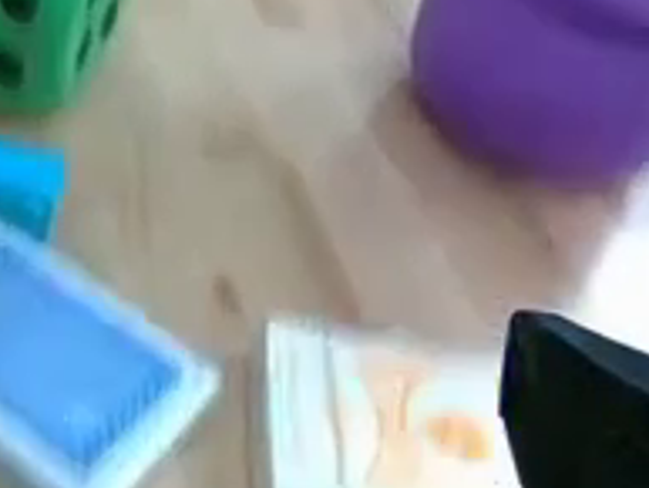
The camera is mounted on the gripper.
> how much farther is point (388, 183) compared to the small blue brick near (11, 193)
It's 11.7 cm deeper.
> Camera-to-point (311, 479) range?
Depth: 31.1 cm.
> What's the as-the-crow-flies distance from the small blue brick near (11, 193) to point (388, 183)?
Straight line: 16.8 cm.
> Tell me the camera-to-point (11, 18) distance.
Close to 37.1 cm.
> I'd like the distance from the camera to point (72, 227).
Looks like 37.3 cm.
